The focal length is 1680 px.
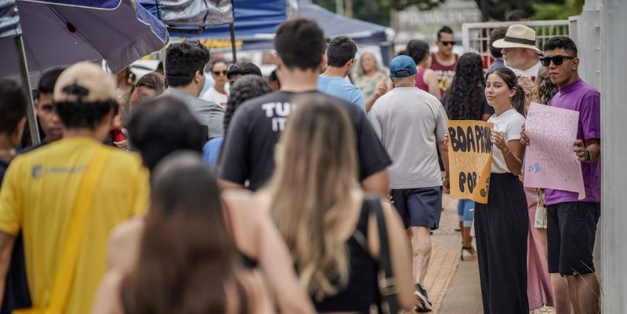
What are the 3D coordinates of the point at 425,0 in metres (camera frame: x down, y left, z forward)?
(-4.12, -2.94, 44.28)

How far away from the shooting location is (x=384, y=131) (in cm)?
1441

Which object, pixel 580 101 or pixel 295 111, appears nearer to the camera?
pixel 295 111

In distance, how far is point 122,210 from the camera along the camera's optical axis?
6689mm

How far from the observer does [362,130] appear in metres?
7.86

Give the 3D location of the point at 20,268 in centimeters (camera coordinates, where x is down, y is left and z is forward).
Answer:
(50, 130, 745)

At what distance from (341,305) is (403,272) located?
273 mm

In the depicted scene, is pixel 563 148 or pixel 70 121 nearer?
pixel 70 121

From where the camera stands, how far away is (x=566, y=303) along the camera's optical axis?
1245cm

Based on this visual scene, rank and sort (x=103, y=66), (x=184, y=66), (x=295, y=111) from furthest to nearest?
(x=103, y=66) → (x=184, y=66) → (x=295, y=111)

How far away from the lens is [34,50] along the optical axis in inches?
598

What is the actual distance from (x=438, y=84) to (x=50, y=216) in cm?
1454

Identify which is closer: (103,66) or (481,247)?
(481,247)

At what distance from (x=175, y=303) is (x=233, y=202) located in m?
0.91

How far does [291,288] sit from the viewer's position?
5548 millimetres

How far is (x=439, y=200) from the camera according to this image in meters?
14.6

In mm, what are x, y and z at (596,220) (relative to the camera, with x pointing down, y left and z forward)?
(443, -1966, 11655)

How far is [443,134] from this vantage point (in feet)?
47.8

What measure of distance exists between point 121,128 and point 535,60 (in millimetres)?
4557

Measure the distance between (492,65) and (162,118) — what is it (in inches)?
478

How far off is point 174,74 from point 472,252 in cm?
755

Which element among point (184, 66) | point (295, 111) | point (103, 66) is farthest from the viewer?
point (103, 66)

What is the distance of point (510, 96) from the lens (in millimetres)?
12746
